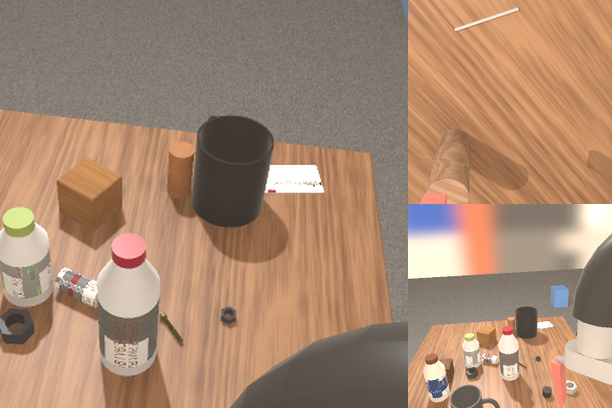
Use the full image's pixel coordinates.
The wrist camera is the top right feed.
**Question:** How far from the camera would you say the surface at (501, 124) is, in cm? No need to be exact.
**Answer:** roughly 28 cm

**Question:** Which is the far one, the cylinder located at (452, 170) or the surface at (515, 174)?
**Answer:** the surface at (515, 174)

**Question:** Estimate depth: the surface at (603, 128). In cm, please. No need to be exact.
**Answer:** roughly 29 cm

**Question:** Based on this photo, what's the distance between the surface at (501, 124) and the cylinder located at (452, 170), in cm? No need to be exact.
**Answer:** roughly 8 cm

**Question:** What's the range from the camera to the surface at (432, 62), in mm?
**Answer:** roughly 244 mm

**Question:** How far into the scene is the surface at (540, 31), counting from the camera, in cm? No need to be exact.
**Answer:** roughly 25 cm

